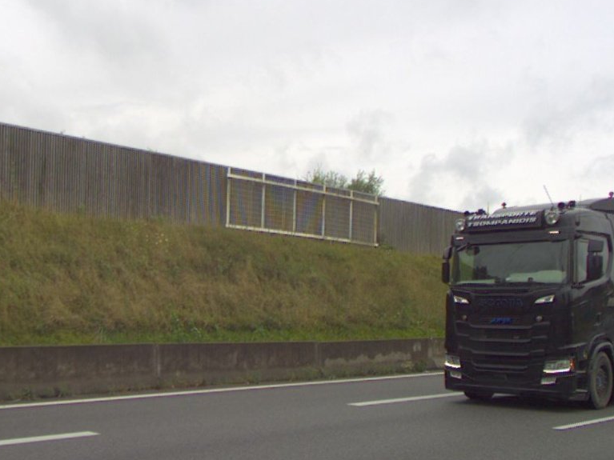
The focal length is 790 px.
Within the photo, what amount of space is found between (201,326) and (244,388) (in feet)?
18.5

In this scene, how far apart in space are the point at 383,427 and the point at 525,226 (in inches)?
217

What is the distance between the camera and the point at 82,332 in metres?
19.0

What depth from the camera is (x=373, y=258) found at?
118 ft

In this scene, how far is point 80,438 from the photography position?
9.49 meters

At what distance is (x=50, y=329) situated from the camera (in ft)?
60.4

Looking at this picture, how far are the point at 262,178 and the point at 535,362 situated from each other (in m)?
19.5

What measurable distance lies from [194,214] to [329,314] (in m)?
6.68

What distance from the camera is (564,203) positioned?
15.7m

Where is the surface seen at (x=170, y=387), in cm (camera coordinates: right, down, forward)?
(-297, 332, 1711)

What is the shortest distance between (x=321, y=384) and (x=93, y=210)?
11579 mm

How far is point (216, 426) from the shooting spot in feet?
36.1

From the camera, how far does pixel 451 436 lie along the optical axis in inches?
422

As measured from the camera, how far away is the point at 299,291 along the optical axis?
91.7 feet

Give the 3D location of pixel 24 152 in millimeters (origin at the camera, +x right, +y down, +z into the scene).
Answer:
(-8962, -2458, 24594)

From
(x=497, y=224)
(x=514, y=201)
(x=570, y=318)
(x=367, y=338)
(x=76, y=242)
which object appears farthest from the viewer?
(x=367, y=338)

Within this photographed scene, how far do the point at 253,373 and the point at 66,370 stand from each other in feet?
18.4

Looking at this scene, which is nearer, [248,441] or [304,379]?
[248,441]

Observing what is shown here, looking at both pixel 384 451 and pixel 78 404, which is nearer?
pixel 384 451

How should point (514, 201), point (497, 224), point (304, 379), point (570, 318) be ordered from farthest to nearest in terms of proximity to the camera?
1. point (304, 379)
2. point (514, 201)
3. point (497, 224)
4. point (570, 318)

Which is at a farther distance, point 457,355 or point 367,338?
point 367,338

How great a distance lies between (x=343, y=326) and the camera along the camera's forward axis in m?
27.7

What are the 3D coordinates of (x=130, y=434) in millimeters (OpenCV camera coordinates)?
(-2256, 2546, 9925)
